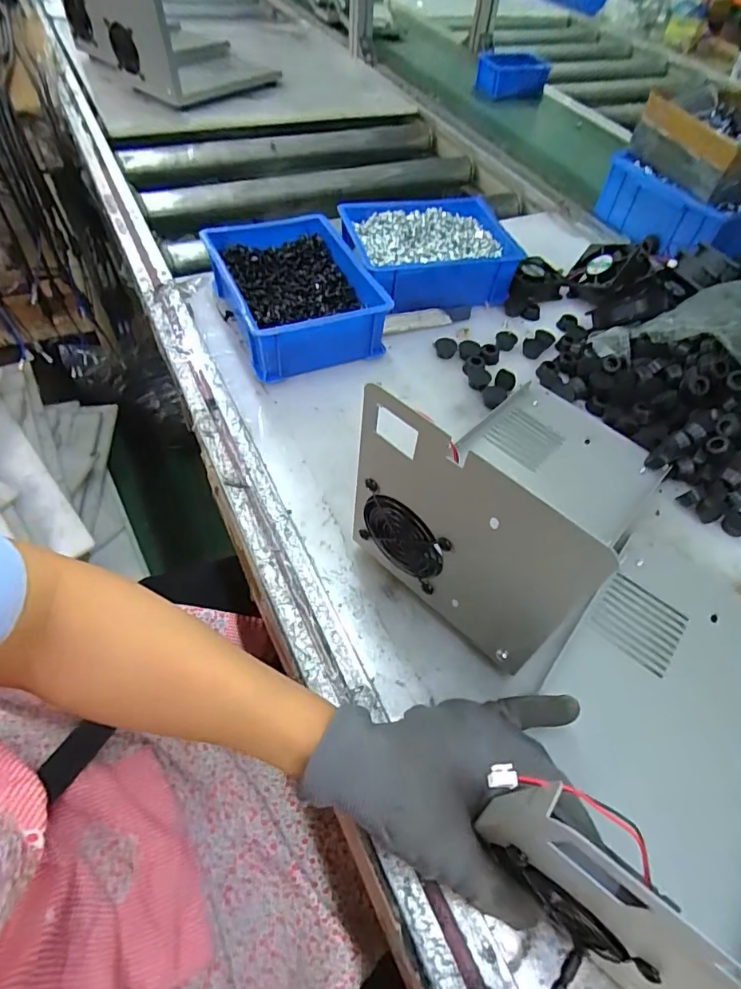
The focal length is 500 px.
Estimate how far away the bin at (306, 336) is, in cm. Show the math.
Opposite edges: (242, 337), (391, 299)
Real span ≈ 16.8 cm
Apparent span = √((391 − 242)² + (337 − 299)²) = 154 px
Distance = focal length × real span ÷ apparent span = 500 × 16.8 ÷ 154 = 54.5 cm
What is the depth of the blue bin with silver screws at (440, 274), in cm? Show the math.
Opposite edges: (359, 260), (523, 250)
Real span ≈ 20.4 cm
Apparent span = √((523 − 359)² + (260 − 250)²) = 164 px
Distance = focal length × real span ÷ apparent span = 500 × 20.4 ÷ 164 = 62.2 cm
